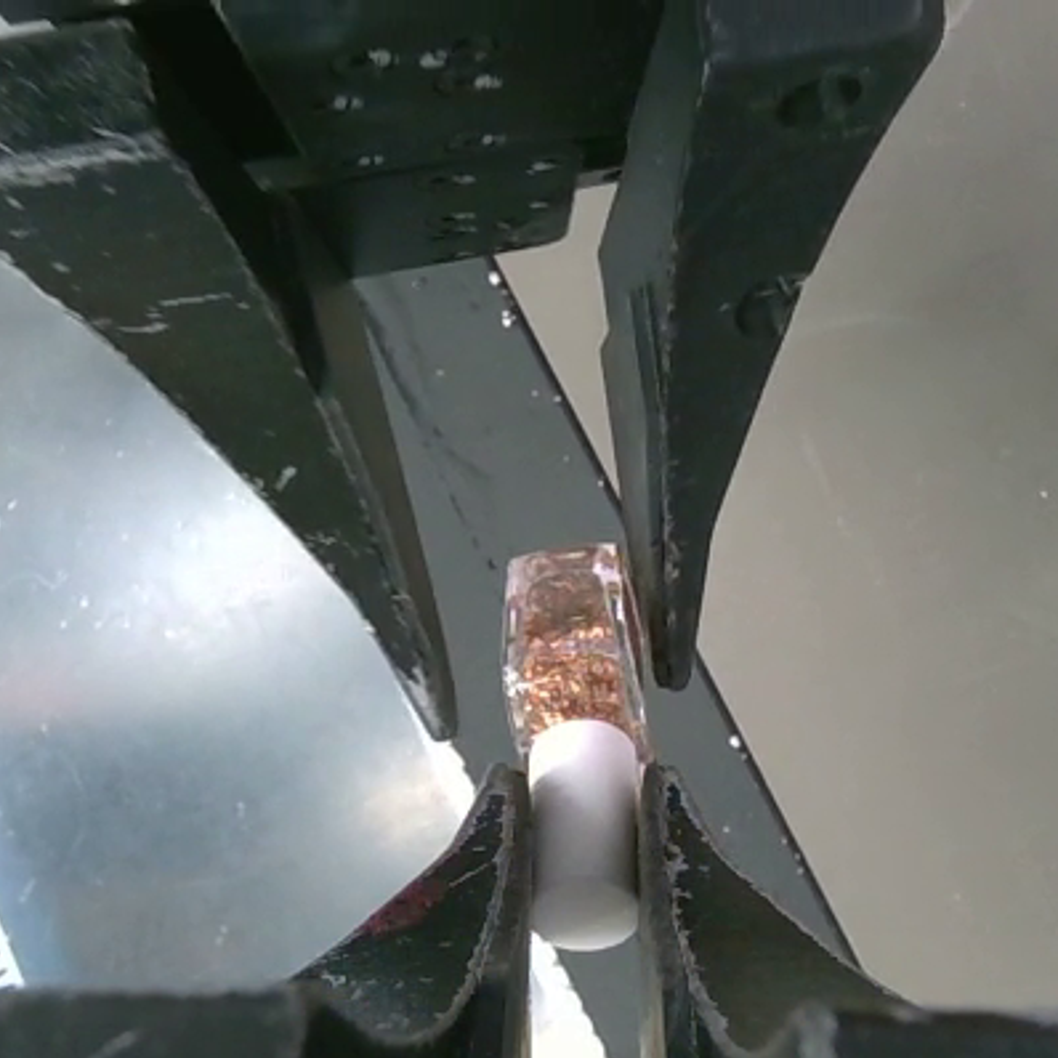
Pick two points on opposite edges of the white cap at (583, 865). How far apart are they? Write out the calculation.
True size ≈ 3.2 cm
Edges: (583, 721), (583, 950)
Size in the image = 950 − 721 = 229 px
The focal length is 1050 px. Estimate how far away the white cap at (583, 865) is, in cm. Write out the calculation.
Distance from the camera = focal length × true size / size in the image = 1050 × 3.2 / 229 = 14.7 cm
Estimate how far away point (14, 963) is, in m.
0.600
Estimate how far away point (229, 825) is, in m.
0.505
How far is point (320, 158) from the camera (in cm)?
11.7
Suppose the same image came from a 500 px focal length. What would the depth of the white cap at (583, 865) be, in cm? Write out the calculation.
Distance from the camera = focal length × true size / size in the image = 500 × 3.2 / 229 = 7.0 cm
